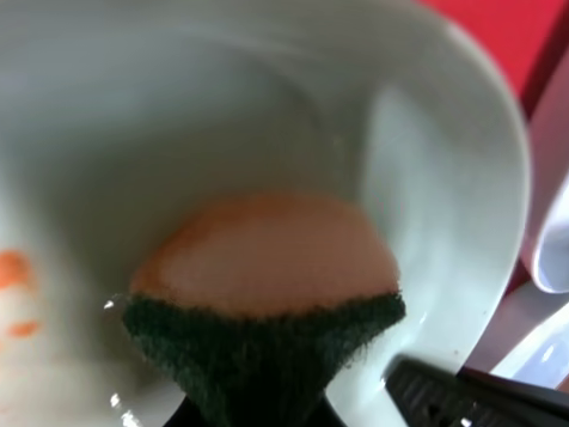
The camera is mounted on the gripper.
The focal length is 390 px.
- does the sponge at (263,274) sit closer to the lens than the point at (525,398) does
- yep
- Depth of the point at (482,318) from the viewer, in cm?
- 13.1cm
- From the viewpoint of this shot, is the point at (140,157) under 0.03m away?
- nope
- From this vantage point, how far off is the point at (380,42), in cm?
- 6.9cm
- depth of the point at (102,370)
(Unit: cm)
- 8.5cm
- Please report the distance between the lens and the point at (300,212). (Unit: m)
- 0.084m
